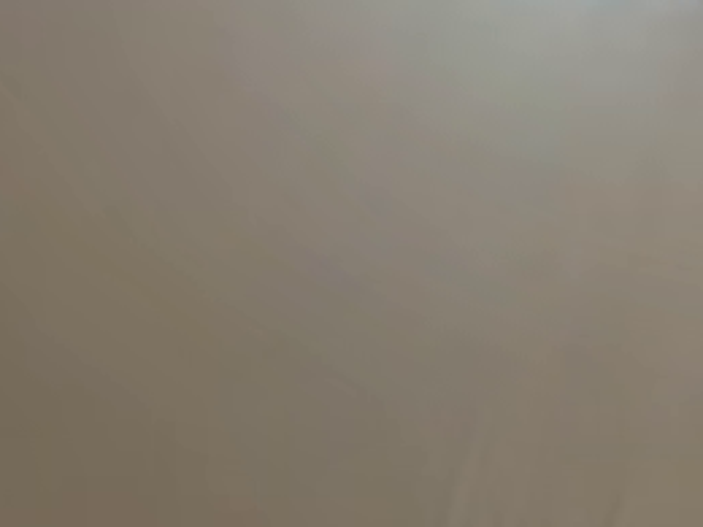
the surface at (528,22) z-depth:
70.6 cm
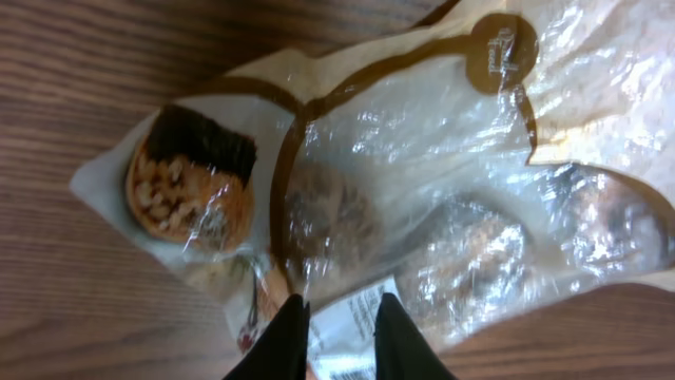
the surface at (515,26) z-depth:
9.6 cm
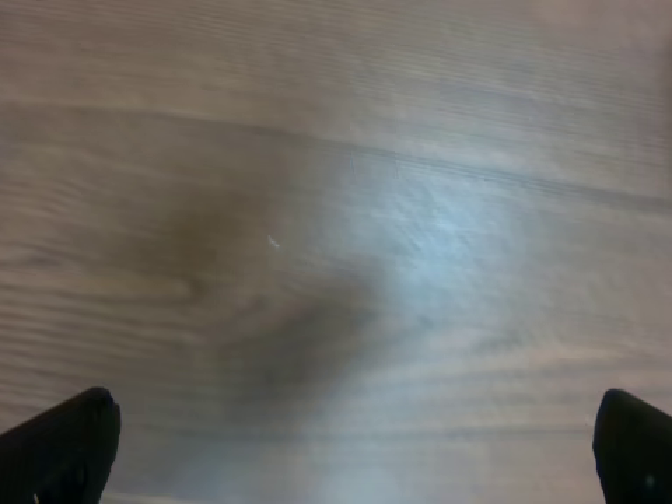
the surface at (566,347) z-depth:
25.6 cm
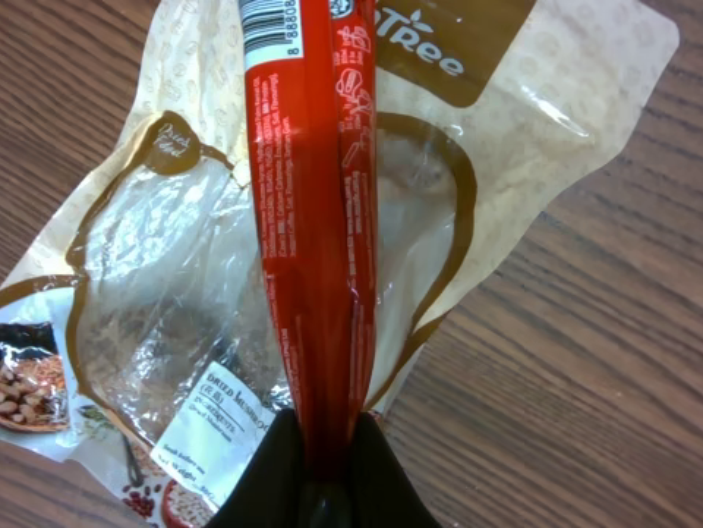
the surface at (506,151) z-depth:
14.1 cm
